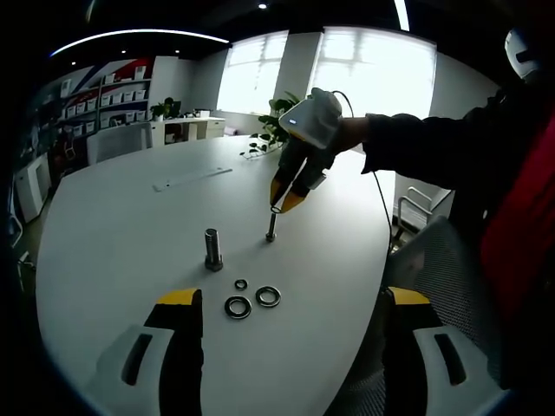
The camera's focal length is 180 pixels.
Looking through the camera, the small bolt @ (x=271, y=228) is about 345 millimeters away.
Weighing the surface at (x=315, y=217) against the surface at (x=335, y=77) for camera distance, the nearer is the surface at (x=315, y=217).
The estimated depth of the surface at (x=192, y=67) from the camera is 3349 millimeters.
The distance from the camera to the surface at (x=260, y=274) is 278 millimeters.
The direct distance between the small bolt @ (x=271, y=228) and the surface at (x=192, y=67) works out to 5609 millimeters.
Between the surface at (x=241, y=172) and the surface at (x=191, y=177), the lens is nearest to the surface at (x=191, y=177).
Looking through the camera, the surface at (x=350, y=347) is about 188 millimeters away.
